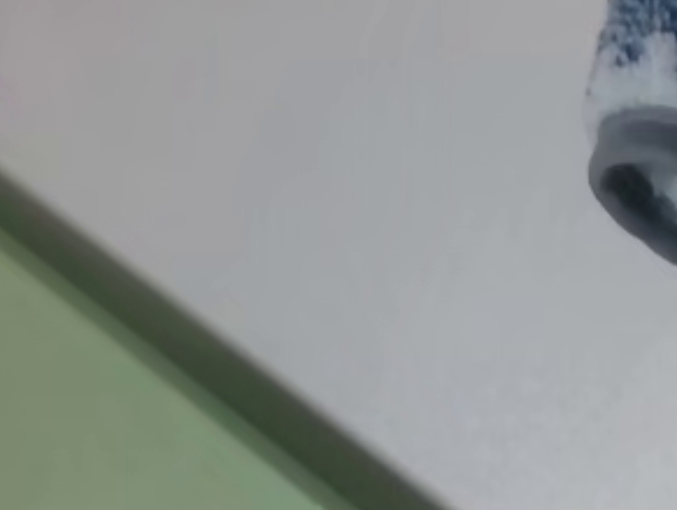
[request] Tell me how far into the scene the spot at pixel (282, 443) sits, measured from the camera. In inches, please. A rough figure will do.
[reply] 11 inches.
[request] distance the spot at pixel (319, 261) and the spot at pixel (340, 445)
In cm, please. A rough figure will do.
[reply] 3 centimetres.
